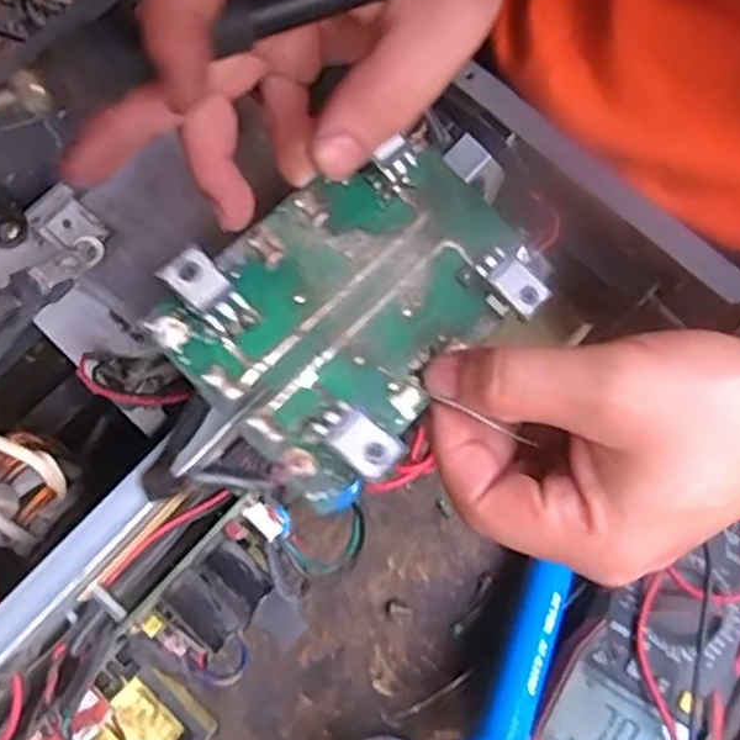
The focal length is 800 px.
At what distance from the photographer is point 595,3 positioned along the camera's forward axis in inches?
13.84

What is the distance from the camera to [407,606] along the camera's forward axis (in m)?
0.489

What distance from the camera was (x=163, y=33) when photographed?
0.644ft

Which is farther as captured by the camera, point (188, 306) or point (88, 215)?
point (88, 215)

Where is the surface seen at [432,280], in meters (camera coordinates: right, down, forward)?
(0.022, -0.033, 0.287)

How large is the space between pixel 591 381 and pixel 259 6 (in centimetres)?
14.3

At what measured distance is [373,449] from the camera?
0.250 meters

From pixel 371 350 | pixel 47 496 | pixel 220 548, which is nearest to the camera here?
pixel 371 350

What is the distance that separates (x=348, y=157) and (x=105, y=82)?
0.239ft

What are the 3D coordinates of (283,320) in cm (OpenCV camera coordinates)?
(-2.9, -1.7, 26.8)

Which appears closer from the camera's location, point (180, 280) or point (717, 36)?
point (180, 280)

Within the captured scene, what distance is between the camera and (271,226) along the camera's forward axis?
274 mm

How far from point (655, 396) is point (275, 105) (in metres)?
0.159

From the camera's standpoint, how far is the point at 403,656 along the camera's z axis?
48.2 cm

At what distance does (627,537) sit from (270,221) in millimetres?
151

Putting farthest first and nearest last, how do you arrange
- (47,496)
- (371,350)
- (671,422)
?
(47,496) → (371,350) → (671,422)

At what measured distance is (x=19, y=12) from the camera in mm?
1326

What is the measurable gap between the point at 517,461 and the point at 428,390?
0.135 ft

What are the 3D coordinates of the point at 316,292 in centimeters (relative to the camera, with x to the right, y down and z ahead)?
(-1.9, -2.7, 27.4)

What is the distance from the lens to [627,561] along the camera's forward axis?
243mm

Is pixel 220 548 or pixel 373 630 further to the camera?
pixel 373 630

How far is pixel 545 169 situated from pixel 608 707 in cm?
28.3

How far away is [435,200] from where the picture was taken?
0.297 metres
